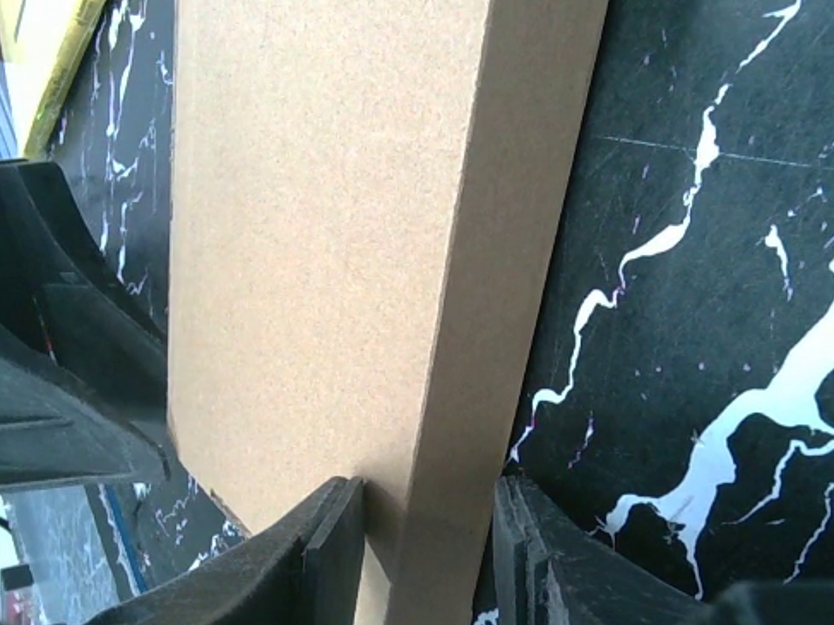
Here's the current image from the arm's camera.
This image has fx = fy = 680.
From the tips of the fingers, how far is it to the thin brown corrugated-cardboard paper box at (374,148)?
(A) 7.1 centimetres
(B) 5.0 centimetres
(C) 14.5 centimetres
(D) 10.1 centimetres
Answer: A
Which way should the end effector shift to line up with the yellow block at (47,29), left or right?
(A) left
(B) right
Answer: A
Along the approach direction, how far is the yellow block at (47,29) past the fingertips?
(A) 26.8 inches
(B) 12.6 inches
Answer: B
